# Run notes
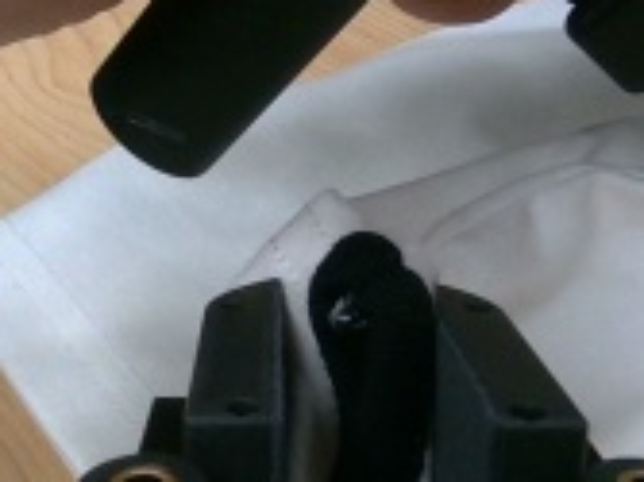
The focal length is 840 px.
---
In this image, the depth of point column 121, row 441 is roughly 168 millimeters.
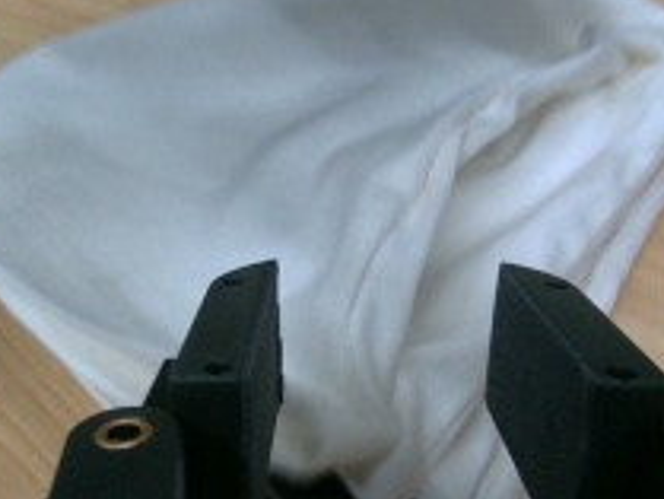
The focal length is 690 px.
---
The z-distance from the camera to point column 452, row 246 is 170 millimeters.
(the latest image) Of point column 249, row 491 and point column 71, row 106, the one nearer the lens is point column 249, row 491.
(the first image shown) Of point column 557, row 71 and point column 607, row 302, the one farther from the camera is point column 557, row 71.
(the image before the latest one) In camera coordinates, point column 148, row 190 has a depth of 225 millimeters.
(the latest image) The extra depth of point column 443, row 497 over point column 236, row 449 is 65 millimeters.
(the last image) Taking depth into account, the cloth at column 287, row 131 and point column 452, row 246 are 64 millimeters apart.
